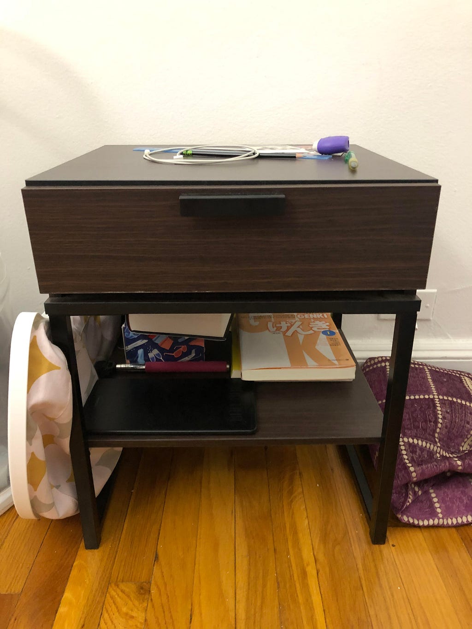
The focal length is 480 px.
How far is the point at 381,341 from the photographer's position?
1.15 metres

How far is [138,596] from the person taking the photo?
0.71 m

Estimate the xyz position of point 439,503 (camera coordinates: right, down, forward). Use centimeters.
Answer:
(36, 33, 84)

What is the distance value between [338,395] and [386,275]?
295 millimetres

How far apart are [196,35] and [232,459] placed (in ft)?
2.66

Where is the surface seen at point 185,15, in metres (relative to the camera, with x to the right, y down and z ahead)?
(-0.09, -0.54, 0.87)

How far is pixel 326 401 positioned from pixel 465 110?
640 mm

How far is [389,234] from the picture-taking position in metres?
0.57

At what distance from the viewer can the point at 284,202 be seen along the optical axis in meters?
0.54

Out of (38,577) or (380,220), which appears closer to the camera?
(380,220)

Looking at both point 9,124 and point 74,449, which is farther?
point 9,124

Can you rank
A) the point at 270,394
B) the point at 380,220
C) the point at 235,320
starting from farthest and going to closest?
the point at 235,320 > the point at 270,394 > the point at 380,220

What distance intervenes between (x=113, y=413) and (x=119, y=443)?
0.20 ft

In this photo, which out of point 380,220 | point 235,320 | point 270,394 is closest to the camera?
point 380,220

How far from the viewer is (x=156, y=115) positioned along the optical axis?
3.06 ft

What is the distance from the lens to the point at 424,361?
115 centimetres

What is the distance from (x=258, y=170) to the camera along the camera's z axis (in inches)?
24.1

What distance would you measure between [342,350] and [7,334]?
1.99 feet

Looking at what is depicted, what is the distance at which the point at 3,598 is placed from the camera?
705 mm

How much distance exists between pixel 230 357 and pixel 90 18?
66 centimetres

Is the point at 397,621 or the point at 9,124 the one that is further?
the point at 9,124

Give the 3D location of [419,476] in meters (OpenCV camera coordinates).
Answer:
(0.32, 0.28, 0.84)

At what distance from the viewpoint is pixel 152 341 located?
0.85m
